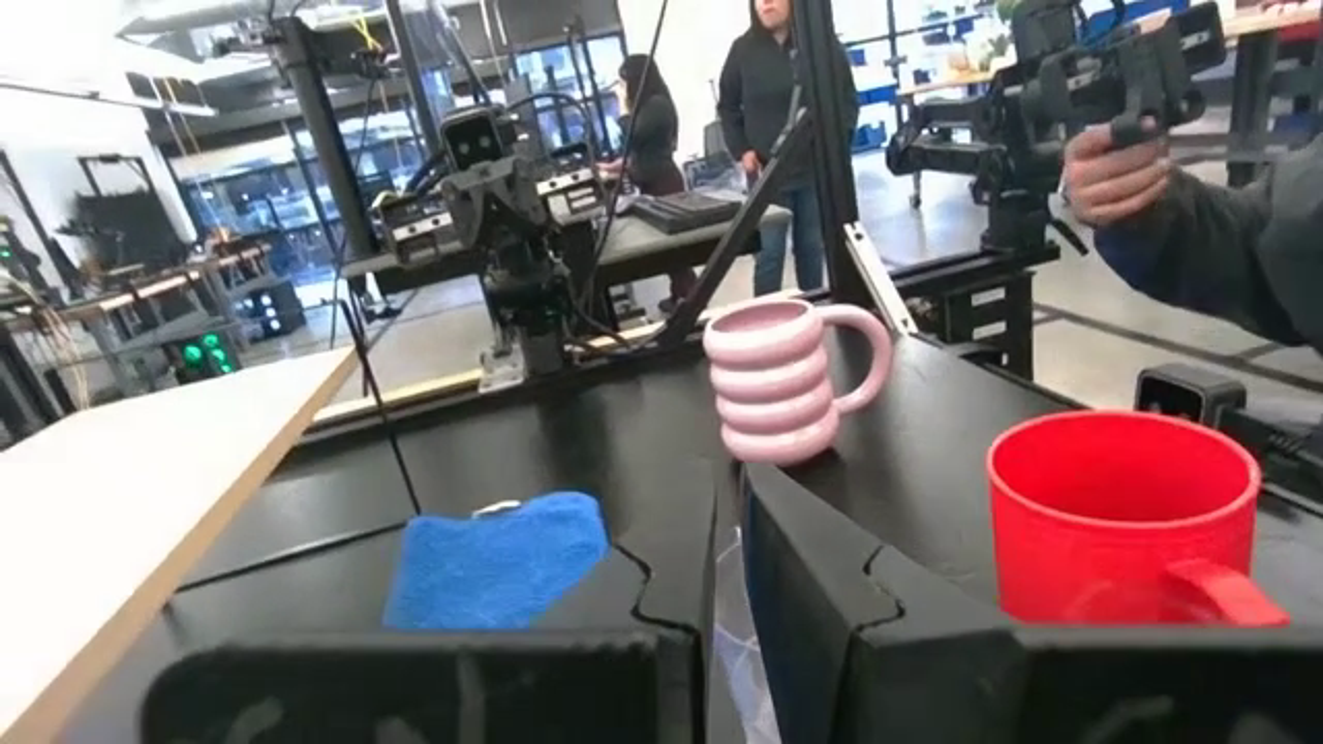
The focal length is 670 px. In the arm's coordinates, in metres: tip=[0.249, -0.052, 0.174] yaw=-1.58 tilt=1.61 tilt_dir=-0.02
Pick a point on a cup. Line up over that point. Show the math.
Cup: pixel (1123, 484)
Where the gripper would land: below the picture
Error right in the picture ≈ 0.168 m
Error up in the picture ≈ 0.161 m
Picture right, in the arm's axes = (cos(yaw), sin(yaw)) = (cos(-1.58), sin(-1.58)) = (-0.009, -1.000)
Picture up, in the arm's axes = (-sin(yaw), cos(yaw)) = (1.000, -0.009)
Move = error right · picture right + error up · picture up = 0.168 · (-0.009, -1.000) + 0.161 · (1.000, -0.009) = (0.159, -0.169) m
Target = tip + move = (0.249, -0.052) + (0.159, -0.169) = (0.408, -0.221) m
Distance to move = √(0.159² + (-0.169)²) = 0.232 m
Lined up already (within 0.02 m)? 0.232 ≥ 0.02, so no
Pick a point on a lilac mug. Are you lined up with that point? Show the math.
Lilac mug: pixel (778, 404)
Where the gripper would land: below the picture
Error right in the picture ≈ 0.044 m
Error up in the picture ≈ 0.337 m
Picture right, in the arm's axes = (cos(yaw), sin(yaw)) = (cos(-1.58), sin(-1.58)) = (-0.009, -1.000)
Picture up, in the arm's axes = (-sin(yaw), cos(yaw)) = (1.000, -0.009)
Move = error right · picture right + error up · picture up = 0.044 · (-0.009, -1.000) + 0.337 · (1.000, -0.009) = (0.337, -0.047) m
Target = tip + move = (0.249, -0.052) + (0.337, -0.047) = (0.586, -0.099) m
Distance to move = √(0.337² + (-0.047)²) = 0.340 m
Lined up (within 0.02 m)? 0.340 ≥ 0.02, so no
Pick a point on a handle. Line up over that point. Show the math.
Handle: pixel (848, 317)
Where the gripper would land: below the picture
Error right in the picture ≈ 0.108 m
Error up in the picture ≈ 0.381 m
Picture right, in the arm's axes = (cos(yaw), sin(yaw)) = (cos(-1.58), sin(-1.58)) = (-0.009, -1.000)
Picture up, in the arm's axes = (-sin(yaw), cos(yaw)) = (1.000, -0.009)
Move = error right · picture right + error up · picture up = 0.108 · (-0.009, -1.000) + 0.381 · (1.000, -0.009) = (0.380, -0.111) m
Target = tip + move = (0.249, -0.052) + (0.380, -0.111) = (0.629, -0.163) m
Distance to move = √(0.380² + (-0.111)²) = 0.396 m
Lined up already (within 0.02 m)? 0.396 ≥ 0.02, so no
